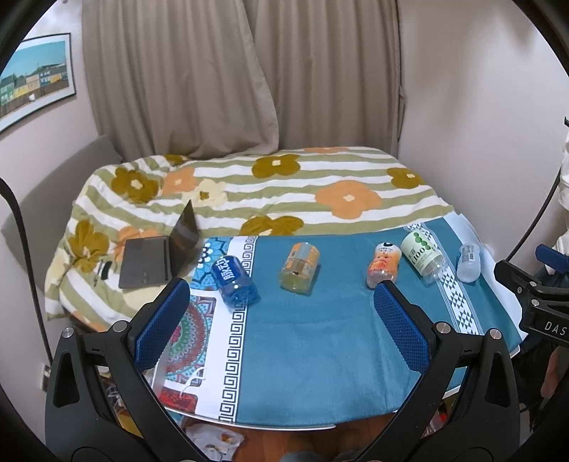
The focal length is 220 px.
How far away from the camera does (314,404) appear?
0.751ft

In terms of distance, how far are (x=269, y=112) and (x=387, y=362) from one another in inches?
50.00

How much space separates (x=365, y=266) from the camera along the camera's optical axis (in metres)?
0.427

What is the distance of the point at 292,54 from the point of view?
3.531 feet

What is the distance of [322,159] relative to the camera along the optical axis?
3.891 ft

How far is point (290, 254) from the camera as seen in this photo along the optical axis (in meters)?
0.406

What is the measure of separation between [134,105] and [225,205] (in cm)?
103.1

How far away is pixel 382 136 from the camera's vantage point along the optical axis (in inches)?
56.56

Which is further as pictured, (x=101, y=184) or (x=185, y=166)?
(x=185, y=166)

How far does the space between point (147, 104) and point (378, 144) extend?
66.15 inches

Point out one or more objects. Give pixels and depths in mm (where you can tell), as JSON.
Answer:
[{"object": "blue-label bottle", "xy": [234, 280], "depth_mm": 353}, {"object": "orange-pink bottle", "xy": [383, 265], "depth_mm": 353}, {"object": "clear bottle", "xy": [469, 261]}, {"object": "blue-clothed table", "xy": [320, 355], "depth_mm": 294}, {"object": "open laptop", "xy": [160, 256], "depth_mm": 745}, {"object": "orange-label jar-like bottle", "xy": [299, 267], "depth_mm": 373}]

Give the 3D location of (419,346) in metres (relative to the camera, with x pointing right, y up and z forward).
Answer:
(0.052, -0.049, 0.061)

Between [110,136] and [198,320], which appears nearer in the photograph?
[198,320]

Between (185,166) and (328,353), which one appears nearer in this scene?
(328,353)

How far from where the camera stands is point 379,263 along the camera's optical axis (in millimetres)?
361

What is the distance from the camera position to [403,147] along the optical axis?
1325 mm

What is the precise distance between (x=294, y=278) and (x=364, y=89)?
142.8 cm

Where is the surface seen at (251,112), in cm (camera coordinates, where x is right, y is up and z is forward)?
(-19.7, 65.8, 124.8)
